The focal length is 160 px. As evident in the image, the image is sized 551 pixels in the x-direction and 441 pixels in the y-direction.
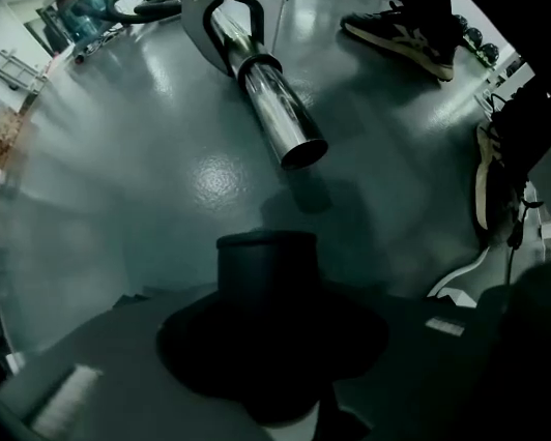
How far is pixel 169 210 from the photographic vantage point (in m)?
0.133

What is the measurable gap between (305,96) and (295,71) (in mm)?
52

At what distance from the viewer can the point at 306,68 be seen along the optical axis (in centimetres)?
15.7

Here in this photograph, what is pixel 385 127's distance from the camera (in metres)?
0.154

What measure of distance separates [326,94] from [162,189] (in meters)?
0.222

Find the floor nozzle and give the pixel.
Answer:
(265,274)

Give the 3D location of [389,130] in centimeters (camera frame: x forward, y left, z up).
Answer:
(15.4, -14.8, 11.1)

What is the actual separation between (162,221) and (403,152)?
284 millimetres

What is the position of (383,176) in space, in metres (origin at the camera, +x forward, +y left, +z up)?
(0.147, -0.119, 0.046)

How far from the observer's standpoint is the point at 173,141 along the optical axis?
0.138m

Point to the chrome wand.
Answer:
[274, 112]

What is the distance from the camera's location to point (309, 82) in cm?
15.4

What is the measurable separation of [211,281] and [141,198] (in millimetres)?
113

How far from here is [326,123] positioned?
15.0 centimetres

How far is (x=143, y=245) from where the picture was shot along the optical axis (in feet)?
0.420

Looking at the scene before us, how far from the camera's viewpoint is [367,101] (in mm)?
157
